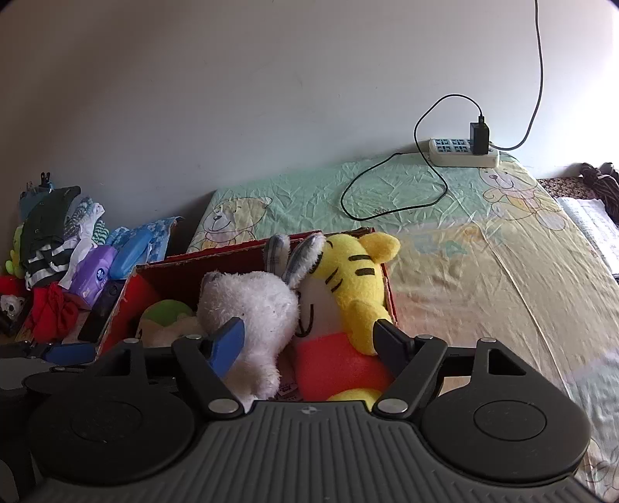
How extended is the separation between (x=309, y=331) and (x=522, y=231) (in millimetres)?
413

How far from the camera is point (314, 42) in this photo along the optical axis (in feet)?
1.571

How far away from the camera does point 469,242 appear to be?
40.7 cm

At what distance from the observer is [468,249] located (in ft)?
1.302

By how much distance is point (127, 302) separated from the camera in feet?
0.934

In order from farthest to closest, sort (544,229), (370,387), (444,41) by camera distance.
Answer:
(444,41), (544,229), (370,387)

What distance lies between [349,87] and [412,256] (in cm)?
39.1

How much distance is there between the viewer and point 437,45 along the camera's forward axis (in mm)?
463

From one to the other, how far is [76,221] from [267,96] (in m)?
0.554

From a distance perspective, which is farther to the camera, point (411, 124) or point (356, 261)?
point (411, 124)

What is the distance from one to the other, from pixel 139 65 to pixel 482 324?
81.3 centimetres

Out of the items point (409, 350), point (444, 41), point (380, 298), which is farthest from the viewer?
point (444, 41)

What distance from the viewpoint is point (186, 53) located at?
0.473 m

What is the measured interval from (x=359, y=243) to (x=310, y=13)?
51.2 cm

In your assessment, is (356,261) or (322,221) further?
(322,221)

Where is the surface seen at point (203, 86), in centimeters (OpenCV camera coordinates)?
(-23.7, -36.4, 53.2)

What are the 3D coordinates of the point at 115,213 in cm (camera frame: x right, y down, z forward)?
(-60.8, -11.8, 74.6)

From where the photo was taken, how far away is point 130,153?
623mm

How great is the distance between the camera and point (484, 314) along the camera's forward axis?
0.315 metres

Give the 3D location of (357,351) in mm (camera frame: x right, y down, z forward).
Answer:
(33, 71, 196)

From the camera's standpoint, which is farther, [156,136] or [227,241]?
[156,136]

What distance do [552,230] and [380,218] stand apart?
328 mm

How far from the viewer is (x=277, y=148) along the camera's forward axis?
0.644 m
